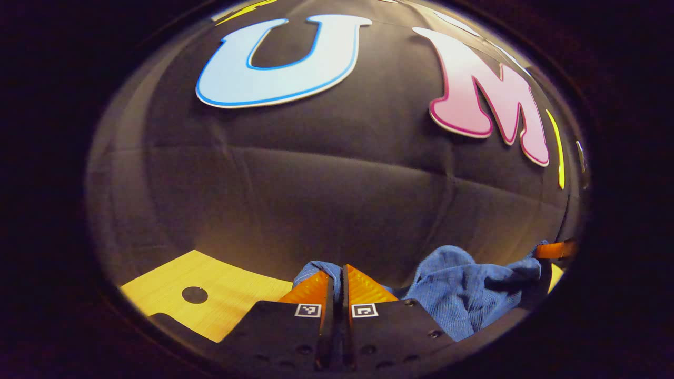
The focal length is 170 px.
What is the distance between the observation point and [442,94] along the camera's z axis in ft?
0.469

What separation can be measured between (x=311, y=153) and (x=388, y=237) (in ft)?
0.520

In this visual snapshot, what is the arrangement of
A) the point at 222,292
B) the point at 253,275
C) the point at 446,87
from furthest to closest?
the point at 253,275 → the point at 222,292 → the point at 446,87

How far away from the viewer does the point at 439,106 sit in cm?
14.8

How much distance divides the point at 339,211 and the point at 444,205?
0.143 metres

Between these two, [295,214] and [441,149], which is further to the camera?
[295,214]

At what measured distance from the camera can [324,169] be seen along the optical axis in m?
0.189

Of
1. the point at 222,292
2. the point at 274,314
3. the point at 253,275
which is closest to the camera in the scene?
the point at 274,314

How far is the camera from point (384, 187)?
19.2 centimetres

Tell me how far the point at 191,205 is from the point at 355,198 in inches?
11.64

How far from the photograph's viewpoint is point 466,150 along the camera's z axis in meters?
0.163

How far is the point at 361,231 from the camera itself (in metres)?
0.215

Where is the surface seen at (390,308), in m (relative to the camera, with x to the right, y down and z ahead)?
(0.027, 0.065, 0.062)

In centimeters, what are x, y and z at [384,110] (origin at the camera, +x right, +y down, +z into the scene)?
(5.3, -10.2, 15.9)

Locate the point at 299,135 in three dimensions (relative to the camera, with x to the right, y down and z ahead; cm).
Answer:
(-4.0, -7.3, 17.3)

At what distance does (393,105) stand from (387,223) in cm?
16.4

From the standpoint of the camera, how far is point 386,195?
0.639 ft

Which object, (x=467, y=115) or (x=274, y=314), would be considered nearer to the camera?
(x=274, y=314)

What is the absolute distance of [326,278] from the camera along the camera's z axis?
10.5 cm

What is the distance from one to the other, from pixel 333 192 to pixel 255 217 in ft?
0.405

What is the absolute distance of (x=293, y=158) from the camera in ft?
0.613

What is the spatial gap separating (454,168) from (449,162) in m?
0.012
